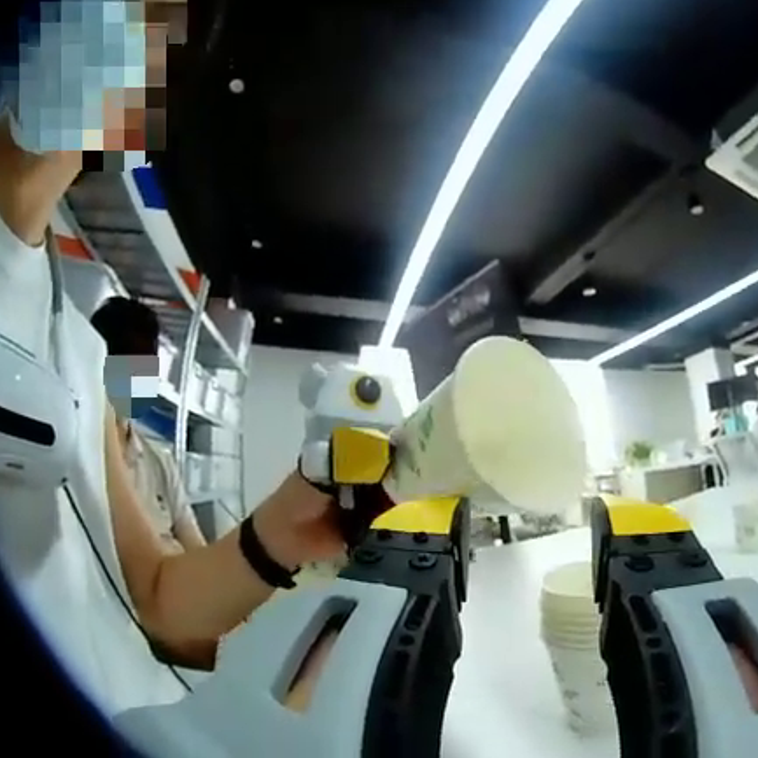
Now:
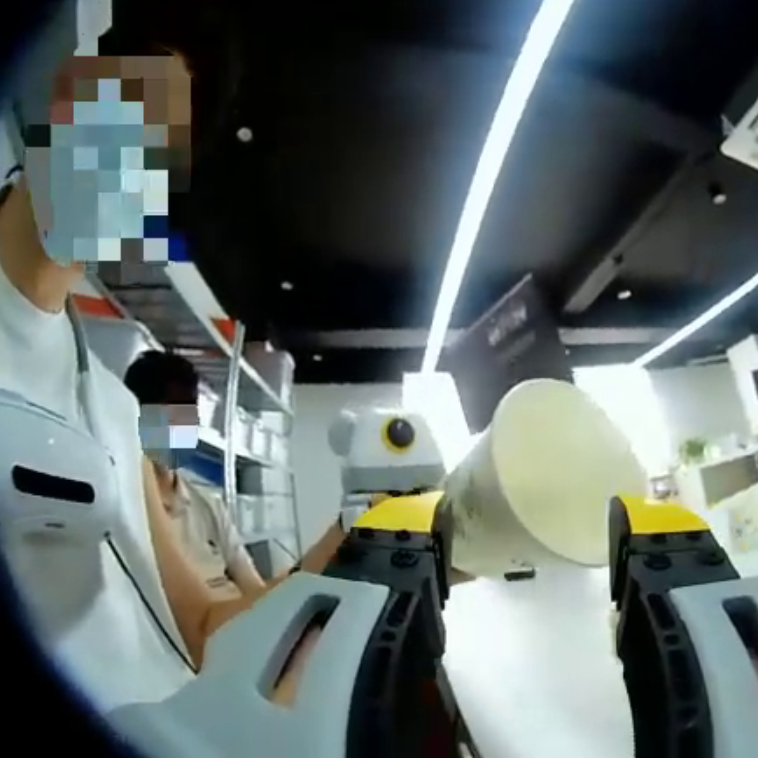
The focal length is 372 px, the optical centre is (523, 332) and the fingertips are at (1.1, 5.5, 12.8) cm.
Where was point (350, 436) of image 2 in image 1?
[319, 389]
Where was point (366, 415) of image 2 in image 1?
[336, 371]
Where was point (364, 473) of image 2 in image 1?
[331, 423]
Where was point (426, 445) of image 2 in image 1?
[391, 404]
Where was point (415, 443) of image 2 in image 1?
[381, 401]
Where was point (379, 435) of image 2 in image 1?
[347, 389]
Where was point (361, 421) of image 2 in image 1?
[331, 375]
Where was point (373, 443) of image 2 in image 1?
[341, 397]
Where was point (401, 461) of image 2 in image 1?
[367, 416]
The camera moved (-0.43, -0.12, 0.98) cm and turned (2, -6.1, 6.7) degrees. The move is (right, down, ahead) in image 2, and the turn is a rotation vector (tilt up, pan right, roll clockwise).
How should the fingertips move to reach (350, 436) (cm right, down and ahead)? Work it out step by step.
Match in image 1: (319, 389)
Lens distortion: too large to triangulate
Depth by eye ~ 24.0 cm
Right of the camera ~ -12.5 cm
Down from the camera ~ 7.6 cm
Offset = (right, down, depth) - fingertips = (-12.5, 7.6, 24.0) - (1.1, 5.5, 12.8) = (-13.6, 2.1, 11.2) cm
Is that point where the fingertips would close? no
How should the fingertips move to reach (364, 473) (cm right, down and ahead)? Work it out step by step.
Match in image 1: (331, 423)
Lens distortion: too large to triangulate
Depth by eye ~ 22.5 cm
Right of the camera ~ -10.9 cm
Down from the camera ~ 9.7 cm
Offset = (right, down, depth) - fingertips = (-10.9, 9.7, 22.5) - (1.1, 5.5, 12.8) = (-12.0, 4.2, 9.7) cm
Is that point where the fingertips would close? no
